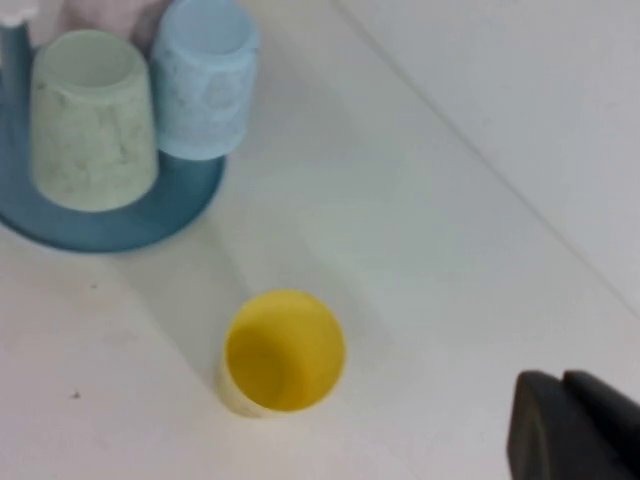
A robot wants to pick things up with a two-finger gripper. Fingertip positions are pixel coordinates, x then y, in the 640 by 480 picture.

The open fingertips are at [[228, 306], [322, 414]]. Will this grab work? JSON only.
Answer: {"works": true}

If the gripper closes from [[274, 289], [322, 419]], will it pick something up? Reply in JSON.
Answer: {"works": true}

